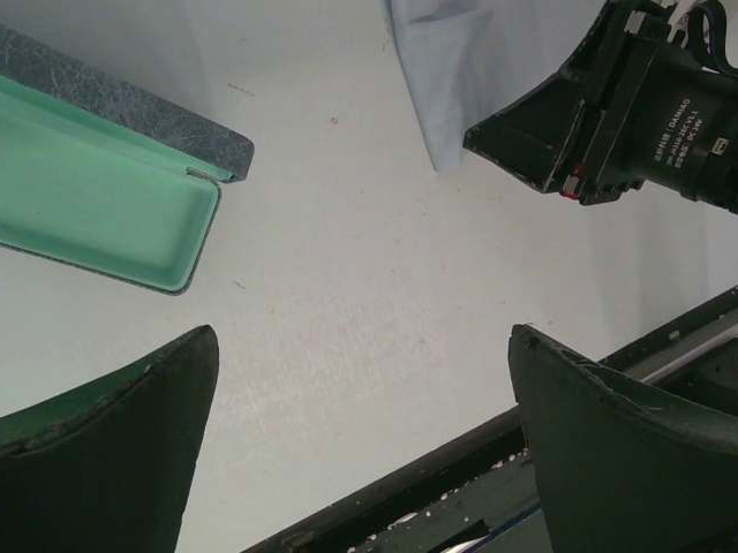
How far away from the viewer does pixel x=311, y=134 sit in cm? That's 30 cm.
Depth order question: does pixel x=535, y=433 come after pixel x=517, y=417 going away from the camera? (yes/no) No.
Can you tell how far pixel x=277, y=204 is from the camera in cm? Approximately 30 cm.
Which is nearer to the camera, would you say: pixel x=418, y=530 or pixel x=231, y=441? pixel x=231, y=441
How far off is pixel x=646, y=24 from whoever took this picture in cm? I'd estimate 22 cm.
